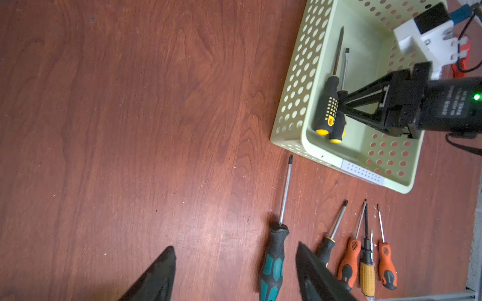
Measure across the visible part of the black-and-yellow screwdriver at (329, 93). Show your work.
Actual size: about 18.9 cm
Endpoints: (321, 135), (342, 27)
Size in the image = sqrt((342 - 321)^2 + (135 - 27)^2) = 110 px
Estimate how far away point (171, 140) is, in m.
0.213
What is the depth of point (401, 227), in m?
0.373
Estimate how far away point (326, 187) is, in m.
0.297
